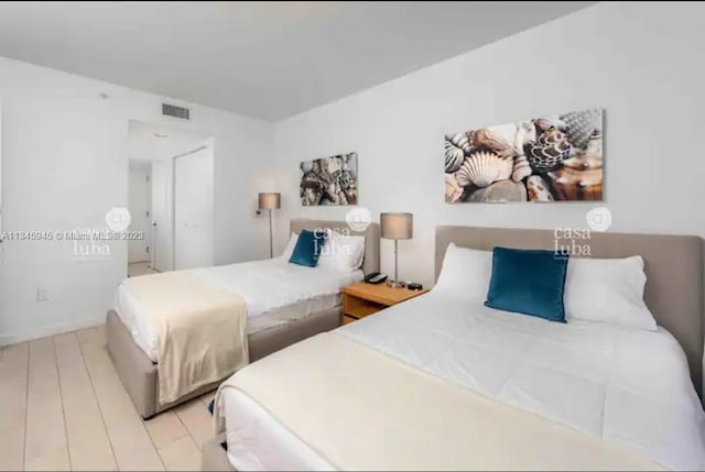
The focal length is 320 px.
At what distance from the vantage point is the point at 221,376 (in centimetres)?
204

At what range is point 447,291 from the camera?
2.21 metres

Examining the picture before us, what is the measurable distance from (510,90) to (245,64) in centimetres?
208

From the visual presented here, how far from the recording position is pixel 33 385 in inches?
81.4

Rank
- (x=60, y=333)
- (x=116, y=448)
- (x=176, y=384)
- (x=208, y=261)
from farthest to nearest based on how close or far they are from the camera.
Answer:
(x=208, y=261) > (x=60, y=333) > (x=176, y=384) > (x=116, y=448)

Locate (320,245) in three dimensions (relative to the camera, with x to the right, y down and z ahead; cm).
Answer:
(-33, 10, 328)

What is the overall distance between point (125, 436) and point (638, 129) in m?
3.20

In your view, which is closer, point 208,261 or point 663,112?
point 663,112

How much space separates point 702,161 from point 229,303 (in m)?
2.75

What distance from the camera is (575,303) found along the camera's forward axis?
177 centimetres

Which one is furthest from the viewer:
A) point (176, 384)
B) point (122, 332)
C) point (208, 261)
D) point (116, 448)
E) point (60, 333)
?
point (208, 261)

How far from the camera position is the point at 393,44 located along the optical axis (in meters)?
2.32

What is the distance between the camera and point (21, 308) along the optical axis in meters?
2.78

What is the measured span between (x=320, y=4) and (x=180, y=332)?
6.43ft

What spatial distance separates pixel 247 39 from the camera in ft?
7.38

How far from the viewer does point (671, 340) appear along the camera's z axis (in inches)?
59.9

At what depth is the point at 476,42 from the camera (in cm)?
226

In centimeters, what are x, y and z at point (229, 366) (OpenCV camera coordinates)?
(-79, 84, 207)

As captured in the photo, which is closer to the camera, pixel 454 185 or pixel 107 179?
pixel 454 185

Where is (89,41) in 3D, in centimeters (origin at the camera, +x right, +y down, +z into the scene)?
(-190, -141, 234)

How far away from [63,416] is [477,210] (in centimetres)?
290

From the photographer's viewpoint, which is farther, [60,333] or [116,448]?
[60,333]

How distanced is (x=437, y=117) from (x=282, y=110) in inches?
81.2
